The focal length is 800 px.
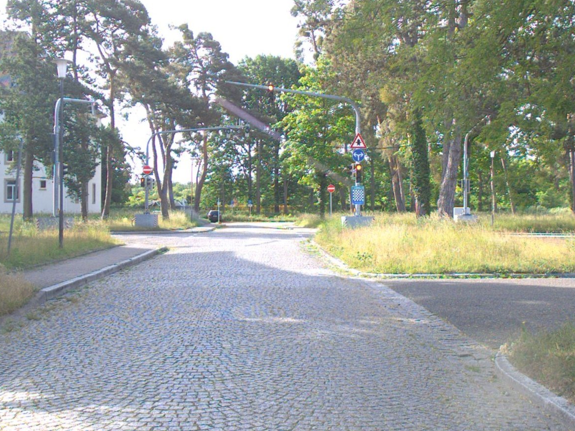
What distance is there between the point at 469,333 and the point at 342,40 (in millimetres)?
3953

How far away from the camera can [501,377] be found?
770 centimetres

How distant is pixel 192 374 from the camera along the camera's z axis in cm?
739

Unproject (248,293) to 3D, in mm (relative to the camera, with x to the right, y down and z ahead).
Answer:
(-693, 1331, 14295)

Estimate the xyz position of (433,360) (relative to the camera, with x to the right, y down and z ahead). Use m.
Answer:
(1.54, 1.45, 8.38)

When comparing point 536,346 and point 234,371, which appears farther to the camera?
point 536,346

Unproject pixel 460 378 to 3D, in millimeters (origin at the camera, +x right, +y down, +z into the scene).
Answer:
(1654, 1484, 7627)

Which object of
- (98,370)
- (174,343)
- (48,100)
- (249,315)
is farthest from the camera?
(48,100)

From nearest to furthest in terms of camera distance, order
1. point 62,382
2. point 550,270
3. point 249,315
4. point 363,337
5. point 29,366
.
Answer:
point 62,382 → point 29,366 → point 363,337 → point 249,315 → point 550,270

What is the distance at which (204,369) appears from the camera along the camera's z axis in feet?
24.9

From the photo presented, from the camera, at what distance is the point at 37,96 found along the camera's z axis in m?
51.0

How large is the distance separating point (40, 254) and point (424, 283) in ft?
33.1

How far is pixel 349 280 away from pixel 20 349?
9.86 m

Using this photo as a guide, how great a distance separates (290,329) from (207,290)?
4.91 m

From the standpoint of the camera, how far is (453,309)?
1236 cm

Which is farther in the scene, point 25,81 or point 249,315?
point 25,81

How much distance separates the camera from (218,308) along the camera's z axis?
39.8ft

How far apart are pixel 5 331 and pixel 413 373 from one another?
5.74 m

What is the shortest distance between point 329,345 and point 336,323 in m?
1.74

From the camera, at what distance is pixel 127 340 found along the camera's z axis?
9302mm

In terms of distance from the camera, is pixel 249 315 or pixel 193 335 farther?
pixel 249 315

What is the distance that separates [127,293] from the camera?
14.4 meters

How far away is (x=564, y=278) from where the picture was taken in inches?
698
